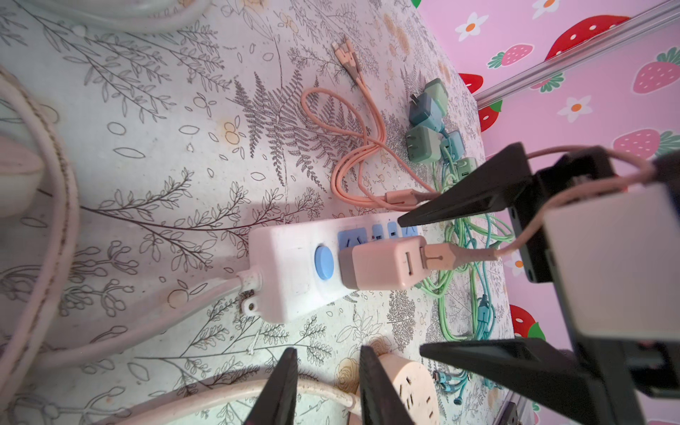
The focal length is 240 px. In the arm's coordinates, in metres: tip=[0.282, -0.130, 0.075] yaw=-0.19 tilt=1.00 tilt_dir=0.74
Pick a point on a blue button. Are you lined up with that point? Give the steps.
Blue button: pixel (324, 263)
Going straight down, the gripper lands at: (249, 339)
Offset right in the image ≈ 0.030 m
Offset up in the image ≈ 0.041 m
Image right, in the arm's axes = (cos(yaw), sin(yaw)) = (cos(-0.19), sin(-0.19)) = (0.982, -0.189)
Image up, in the arm's axes = (-sin(yaw), cos(yaw)) = (0.189, 0.982)
Move = offset right * image right + offset up * image up = 0.030 * (0.982, -0.189) + 0.041 * (0.189, 0.982) = (0.037, 0.035) m
Goal = tip + move = (0.282, -0.130) + (0.037, 0.035) = (0.319, -0.095) m
Distance to move = sqrt(0.037^2 + 0.035^2) = 0.051 m
Lined up (within 0.02 m)? 0.051 >= 0.02, so no
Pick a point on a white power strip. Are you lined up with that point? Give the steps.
White power strip: pixel (294, 251)
Going straight down, the gripper lands at: (249, 339)
Offset right in the image ≈ 0.007 m
Offset up in the image ≈ 0.046 m
Image right, in the arm's axes = (cos(yaw), sin(yaw)) = (cos(-0.19), sin(-0.19)) = (0.982, -0.189)
Image up, in the arm's axes = (-sin(yaw), cos(yaw)) = (0.189, 0.982)
Move = offset right * image right + offset up * image up = 0.007 * (0.982, -0.189) + 0.046 * (0.189, 0.982) = (0.016, 0.044) m
Goal = tip + move = (0.282, -0.130) + (0.016, 0.044) = (0.298, -0.086) m
Distance to move = sqrt(0.016^2 + 0.044^2) = 0.047 m
Lined up (within 0.02 m)? 0.047 >= 0.02, so no
